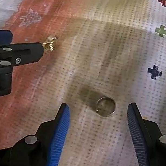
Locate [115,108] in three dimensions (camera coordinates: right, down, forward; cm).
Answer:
(3.2, 2.6, 16.4)

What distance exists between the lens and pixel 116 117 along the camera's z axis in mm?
161

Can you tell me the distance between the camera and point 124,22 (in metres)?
0.199

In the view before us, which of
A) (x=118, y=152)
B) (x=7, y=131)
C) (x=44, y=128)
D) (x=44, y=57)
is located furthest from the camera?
(x=44, y=57)

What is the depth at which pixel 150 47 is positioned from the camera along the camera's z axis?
0.588ft

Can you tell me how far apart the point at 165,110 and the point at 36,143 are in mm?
129

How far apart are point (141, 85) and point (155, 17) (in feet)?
0.321

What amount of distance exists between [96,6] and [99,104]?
0.139 m

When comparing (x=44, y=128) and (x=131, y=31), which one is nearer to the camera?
(x=44, y=128)

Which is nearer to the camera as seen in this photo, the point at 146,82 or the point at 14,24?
the point at 146,82

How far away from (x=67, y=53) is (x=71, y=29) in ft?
0.121

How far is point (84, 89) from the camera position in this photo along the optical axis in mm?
178

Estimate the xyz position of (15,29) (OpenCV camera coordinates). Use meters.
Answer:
(-0.104, -0.078, 0.232)

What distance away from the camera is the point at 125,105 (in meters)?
0.163

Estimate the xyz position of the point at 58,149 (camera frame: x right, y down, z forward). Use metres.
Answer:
(-0.015, 0.039, 0.092)

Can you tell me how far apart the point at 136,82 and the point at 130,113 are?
62 millimetres

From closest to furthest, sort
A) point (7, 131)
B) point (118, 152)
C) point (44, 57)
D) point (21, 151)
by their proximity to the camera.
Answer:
point (21, 151) < point (118, 152) < point (7, 131) < point (44, 57)

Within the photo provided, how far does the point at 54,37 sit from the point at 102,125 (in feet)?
0.415

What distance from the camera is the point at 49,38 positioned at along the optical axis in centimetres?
21.3

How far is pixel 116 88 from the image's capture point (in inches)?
6.77

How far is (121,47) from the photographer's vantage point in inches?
7.40

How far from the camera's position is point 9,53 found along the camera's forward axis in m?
0.110

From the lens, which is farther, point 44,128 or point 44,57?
point 44,57
